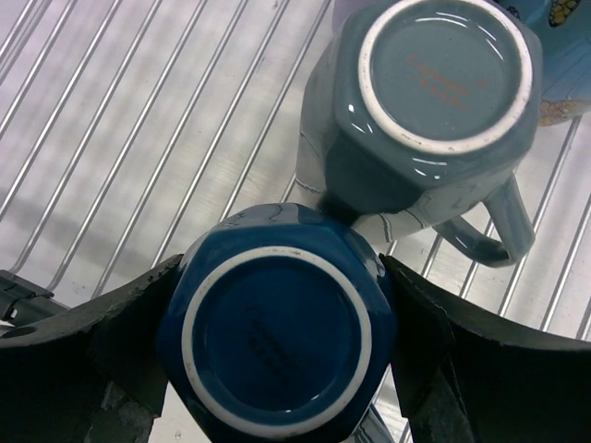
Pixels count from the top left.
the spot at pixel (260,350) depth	9.0 cm
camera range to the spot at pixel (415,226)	12.9 cm
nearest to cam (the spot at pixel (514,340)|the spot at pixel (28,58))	the spot at pixel (514,340)
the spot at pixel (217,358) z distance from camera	9.0 cm
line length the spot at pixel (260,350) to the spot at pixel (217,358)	1.1 cm
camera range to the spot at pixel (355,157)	10.2 cm
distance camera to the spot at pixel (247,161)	25.3 cm
